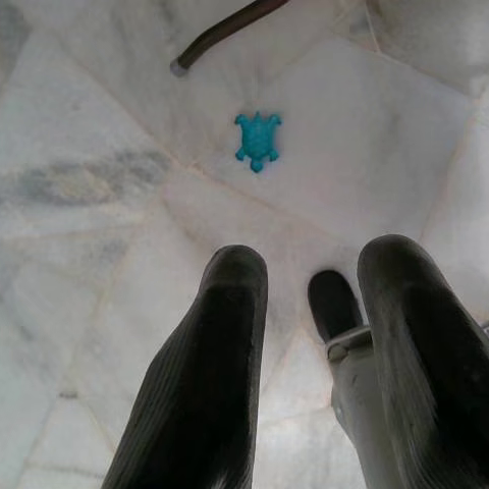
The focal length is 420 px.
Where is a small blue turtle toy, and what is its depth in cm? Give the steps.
Position in the image: (256, 139)
Endpoints: (258, 112), (258, 172)
Apparent size = 172 − 112 = 60 px
True size ≈ 9.2 cm
Distance from the camera = focal length × true size ÷ apparent size = 420 × 9.2 ÷ 60 = 64.4 cm
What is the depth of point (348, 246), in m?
0.646
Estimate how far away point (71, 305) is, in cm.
68.5
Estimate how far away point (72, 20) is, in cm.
68.4
